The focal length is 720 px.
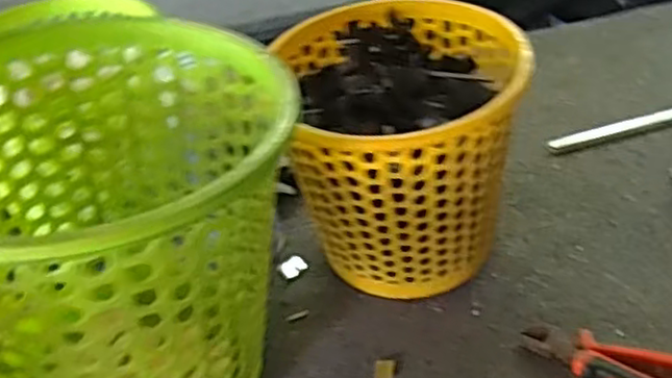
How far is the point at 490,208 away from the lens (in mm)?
564

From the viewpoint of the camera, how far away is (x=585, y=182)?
0.702 metres

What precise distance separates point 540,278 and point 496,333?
73 millimetres

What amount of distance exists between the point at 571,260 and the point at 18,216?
452 millimetres

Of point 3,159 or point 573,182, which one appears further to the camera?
point 573,182

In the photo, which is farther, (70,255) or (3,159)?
(3,159)

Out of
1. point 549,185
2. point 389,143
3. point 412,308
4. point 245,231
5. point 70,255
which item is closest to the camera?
point 70,255

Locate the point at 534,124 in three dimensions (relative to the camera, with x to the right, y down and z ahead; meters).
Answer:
(0.219, -0.071, 0.779)

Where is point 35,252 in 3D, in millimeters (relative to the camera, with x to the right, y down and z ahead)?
(-137, 29, 338)

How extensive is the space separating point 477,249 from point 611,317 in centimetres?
11.8

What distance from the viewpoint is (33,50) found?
1.681 ft

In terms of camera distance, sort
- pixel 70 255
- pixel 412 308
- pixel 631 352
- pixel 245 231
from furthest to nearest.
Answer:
pixel 412 308 > pixel 631 352 > pixel 245 231 > pixel 70 255

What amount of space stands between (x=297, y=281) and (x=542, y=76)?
41.4 centimetres

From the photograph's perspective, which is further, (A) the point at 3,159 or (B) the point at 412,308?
(B) the point at 412,308

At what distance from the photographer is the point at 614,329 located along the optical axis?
1.830ft

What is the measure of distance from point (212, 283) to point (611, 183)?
0.451 metres

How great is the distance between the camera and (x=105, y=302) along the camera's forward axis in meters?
0.372

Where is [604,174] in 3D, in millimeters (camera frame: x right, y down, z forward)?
(270, -15, 710)

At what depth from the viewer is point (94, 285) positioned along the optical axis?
1.183ft

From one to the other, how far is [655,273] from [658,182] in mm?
128

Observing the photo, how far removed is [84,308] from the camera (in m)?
0.369

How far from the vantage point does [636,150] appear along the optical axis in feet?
2.398

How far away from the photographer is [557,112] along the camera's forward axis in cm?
78.8
